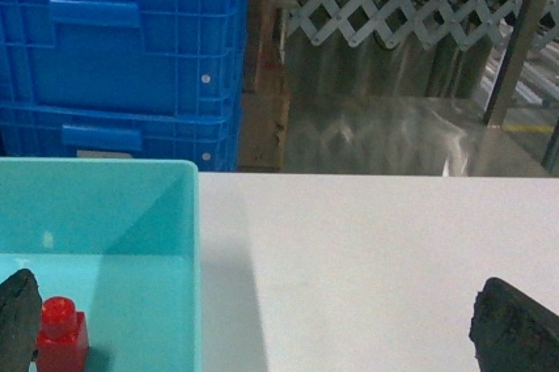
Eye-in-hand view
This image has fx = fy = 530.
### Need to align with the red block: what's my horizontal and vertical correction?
left 10.5 cm, down 19.8 cm

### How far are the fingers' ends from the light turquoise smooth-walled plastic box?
38.6 cm

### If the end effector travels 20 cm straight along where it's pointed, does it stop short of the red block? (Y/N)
N

